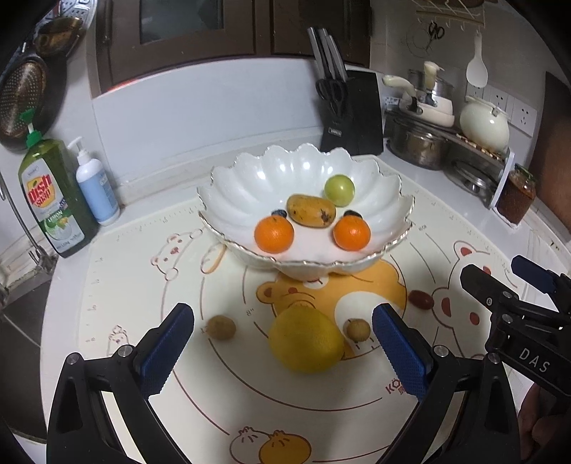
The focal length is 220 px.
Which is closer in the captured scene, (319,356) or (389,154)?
(319,356)

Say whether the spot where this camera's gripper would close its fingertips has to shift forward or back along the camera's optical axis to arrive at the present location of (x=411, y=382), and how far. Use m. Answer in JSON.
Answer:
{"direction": "back", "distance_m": 0.069}

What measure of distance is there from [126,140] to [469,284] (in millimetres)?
543

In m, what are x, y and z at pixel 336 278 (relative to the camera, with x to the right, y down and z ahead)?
(0.063, 0.042, 0.249)

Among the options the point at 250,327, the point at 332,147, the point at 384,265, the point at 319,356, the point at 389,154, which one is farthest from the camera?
the point at 389,154

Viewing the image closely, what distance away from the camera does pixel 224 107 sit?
390 millimetres

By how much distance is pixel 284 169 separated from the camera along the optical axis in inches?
14.72

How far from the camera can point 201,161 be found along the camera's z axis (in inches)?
16.92

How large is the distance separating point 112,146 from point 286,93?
15.83 inches

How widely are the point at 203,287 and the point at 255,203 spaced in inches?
6.41

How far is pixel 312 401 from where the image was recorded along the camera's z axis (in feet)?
0.497

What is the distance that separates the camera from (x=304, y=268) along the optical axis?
179 mm

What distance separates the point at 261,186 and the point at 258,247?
14.3 cm

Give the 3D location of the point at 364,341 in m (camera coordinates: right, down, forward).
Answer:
(0.077, 0.093, 0.183)

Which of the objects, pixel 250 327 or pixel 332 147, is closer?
pixel 250 327

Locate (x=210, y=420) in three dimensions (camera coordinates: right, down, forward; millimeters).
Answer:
(-63, 154, 136)

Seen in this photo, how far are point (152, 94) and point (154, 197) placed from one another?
8.54 inches

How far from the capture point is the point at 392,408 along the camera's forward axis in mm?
137

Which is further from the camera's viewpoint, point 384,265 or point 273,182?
point 273,182

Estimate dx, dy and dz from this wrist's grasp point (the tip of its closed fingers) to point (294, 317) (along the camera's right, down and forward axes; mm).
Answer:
(9, 23, 31)

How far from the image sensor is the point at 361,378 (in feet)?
0.536

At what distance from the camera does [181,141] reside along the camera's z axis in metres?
0.390

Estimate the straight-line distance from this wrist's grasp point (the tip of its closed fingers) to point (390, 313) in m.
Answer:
0.064

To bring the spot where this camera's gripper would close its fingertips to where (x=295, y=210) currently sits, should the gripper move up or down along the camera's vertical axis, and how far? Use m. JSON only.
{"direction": "up", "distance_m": 0.078}

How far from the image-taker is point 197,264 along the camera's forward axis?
0.268 m

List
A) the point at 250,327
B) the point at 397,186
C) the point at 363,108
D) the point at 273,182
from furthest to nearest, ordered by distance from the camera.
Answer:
the point at 363,108 > the point at 273,182 > the point at 397,186 > the point at 250,327

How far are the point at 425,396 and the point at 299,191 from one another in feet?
1.164
